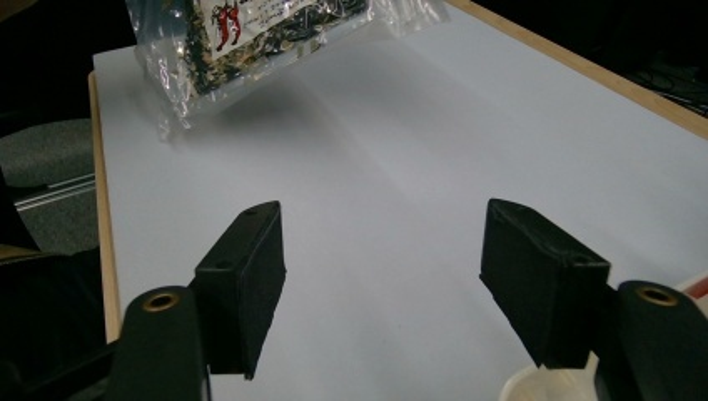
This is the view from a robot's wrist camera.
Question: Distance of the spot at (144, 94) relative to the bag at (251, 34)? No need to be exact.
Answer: approx. 0.18 m

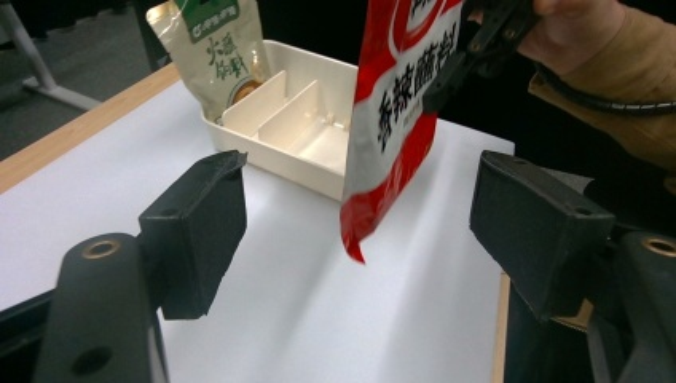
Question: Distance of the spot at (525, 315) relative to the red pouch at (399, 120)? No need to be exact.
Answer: approx. 0.24 m

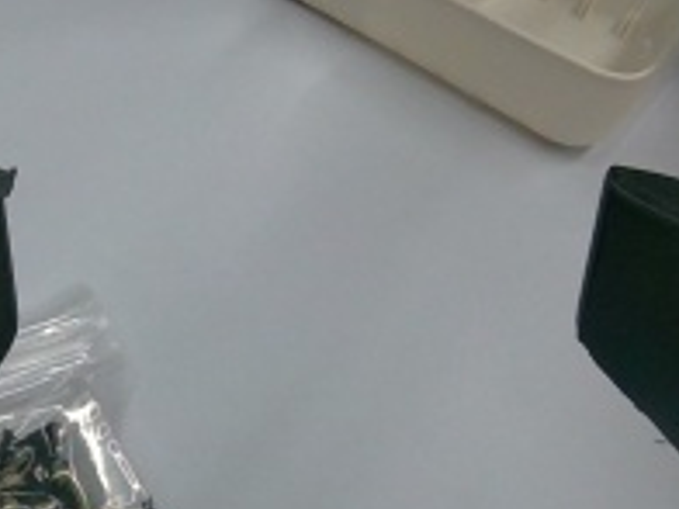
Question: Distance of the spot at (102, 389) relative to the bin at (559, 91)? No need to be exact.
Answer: approx. 0.24 m

